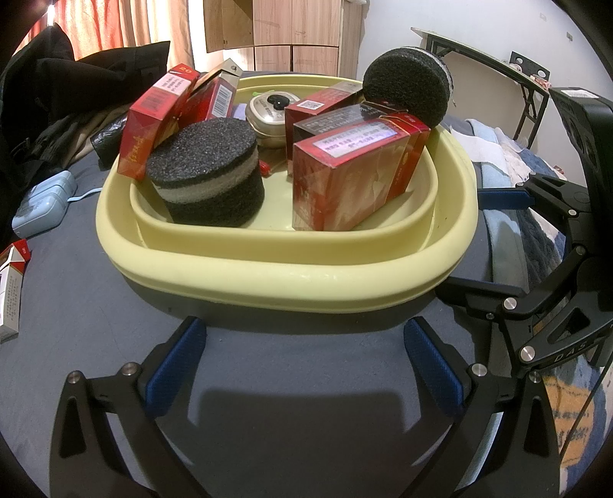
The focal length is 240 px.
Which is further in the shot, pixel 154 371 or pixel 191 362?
pixel 191 362

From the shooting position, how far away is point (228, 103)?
15.7cm

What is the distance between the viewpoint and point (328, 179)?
3.80 inches

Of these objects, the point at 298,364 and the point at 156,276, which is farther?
the point at 298,364

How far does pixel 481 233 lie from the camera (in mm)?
171

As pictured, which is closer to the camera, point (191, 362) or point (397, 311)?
point (191, 362)

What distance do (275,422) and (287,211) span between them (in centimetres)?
12.6

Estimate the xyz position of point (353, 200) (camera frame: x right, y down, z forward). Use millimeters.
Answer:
(27, -27, 120)

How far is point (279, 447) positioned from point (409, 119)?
0.674ft

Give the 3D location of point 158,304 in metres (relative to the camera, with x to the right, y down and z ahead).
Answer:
(-0.092, 0.033, 0.126)

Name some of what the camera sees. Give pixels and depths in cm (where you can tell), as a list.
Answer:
- round metal tin (268, 118): 15.4 cm
- black-and-grey foam puck (207, 176)
- red-and-white cigarette pack (12, 287)
- light blue case (42, 203)
- pale yellow tray (268, 276): 8.1 cm

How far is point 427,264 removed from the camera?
0.085 m

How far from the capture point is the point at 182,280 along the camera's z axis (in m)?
0.082

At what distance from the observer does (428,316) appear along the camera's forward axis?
13.1 cm

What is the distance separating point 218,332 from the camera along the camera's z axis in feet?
0.396

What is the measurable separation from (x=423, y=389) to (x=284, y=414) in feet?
0.256

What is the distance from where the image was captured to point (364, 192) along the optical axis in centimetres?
12.1

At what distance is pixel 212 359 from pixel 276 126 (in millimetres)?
161
